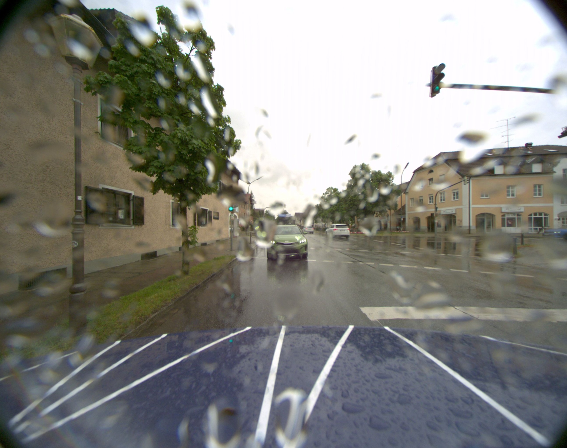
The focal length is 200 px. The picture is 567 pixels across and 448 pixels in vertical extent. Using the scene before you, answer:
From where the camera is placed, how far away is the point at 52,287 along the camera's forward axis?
5.14 m

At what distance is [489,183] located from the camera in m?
27.1

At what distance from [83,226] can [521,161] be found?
4647cm

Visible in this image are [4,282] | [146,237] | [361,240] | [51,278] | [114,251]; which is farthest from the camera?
[361,240]

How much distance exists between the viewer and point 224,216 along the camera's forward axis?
59.6 feet

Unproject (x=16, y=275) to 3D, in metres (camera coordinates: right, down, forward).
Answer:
(-6.02, 1.11, 4.46)

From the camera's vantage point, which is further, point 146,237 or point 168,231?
point 168,231

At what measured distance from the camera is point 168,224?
993 centimetres

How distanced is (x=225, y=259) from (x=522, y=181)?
39308mm

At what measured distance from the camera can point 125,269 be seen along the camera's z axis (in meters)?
7.06

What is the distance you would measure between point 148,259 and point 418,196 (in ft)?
139

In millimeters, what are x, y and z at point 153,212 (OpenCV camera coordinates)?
(-5853, -628, 8893)

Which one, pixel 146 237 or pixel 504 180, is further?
pixel 504 180

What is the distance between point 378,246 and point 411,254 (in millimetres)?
3608

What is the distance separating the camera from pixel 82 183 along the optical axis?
5880 millimetres

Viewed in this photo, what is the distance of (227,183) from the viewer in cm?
1897

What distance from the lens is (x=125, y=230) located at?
733 centimetres

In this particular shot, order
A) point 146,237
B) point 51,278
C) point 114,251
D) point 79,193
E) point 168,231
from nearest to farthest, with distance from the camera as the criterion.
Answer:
point 51,278 → point 79,193 → point 114,251 → point 146,237 → point 168,231

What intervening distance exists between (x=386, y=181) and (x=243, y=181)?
2673cm

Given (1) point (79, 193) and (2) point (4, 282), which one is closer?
(2) point (4, 282)

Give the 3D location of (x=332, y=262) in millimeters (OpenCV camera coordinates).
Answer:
(2049, 1535, 8523)

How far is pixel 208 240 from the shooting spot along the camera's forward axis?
1464 centimetres

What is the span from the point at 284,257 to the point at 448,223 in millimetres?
36314
